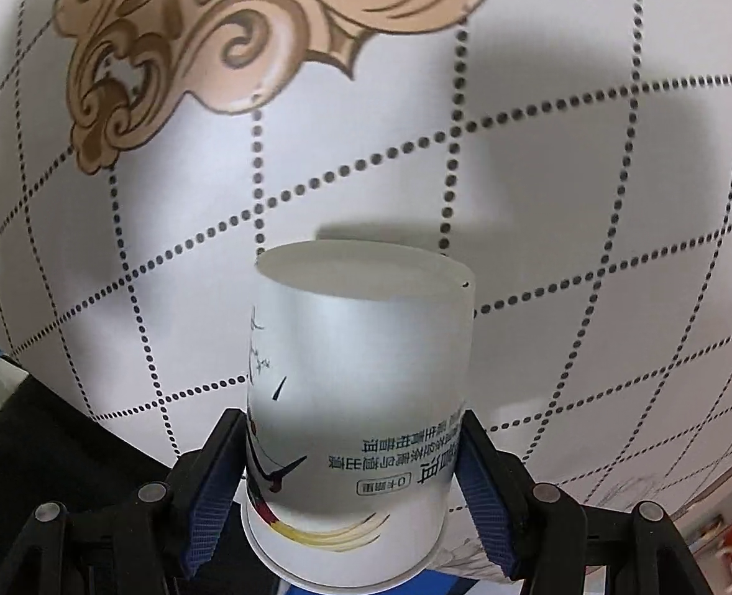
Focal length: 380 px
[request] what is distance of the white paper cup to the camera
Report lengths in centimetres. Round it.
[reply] The camera is separated from the white paper cup by 7 cm.
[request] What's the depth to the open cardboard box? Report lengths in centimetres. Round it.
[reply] I can't spot any open cardboard box.
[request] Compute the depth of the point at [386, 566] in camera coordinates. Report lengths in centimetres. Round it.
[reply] The point at [386, 566] is at a depth of 9 cm.
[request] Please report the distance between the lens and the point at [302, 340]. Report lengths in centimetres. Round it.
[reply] Along the camera's viewing axis, the point at [302, 340] is 7 cm out.
